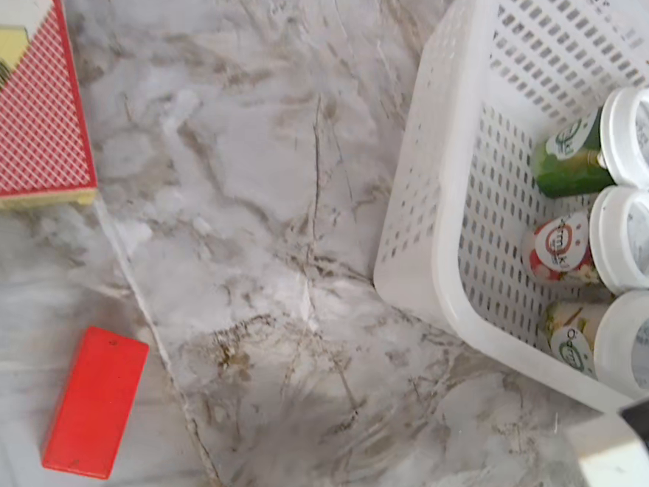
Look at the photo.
What's the minimum gripper opening that fits around the small red block near column 94, row 410? Use millimeters. -> about 28 mm
Which one is less deep in the scene, the yogurt cup near column 615, row 146 or the small red block near column 94, row 410? -> the small red block
